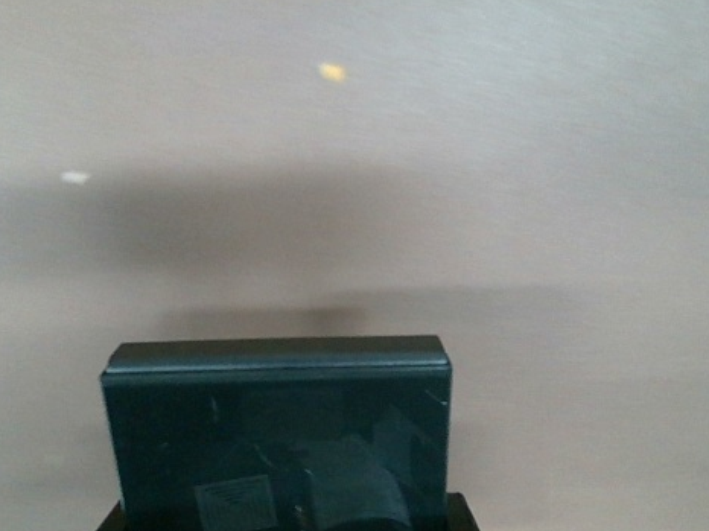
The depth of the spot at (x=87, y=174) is 17.5 cm.
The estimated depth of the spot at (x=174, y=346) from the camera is 12.6 cm.
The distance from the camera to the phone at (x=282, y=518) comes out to 12.4 cm.
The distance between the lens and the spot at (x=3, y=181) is 17.5 cm.
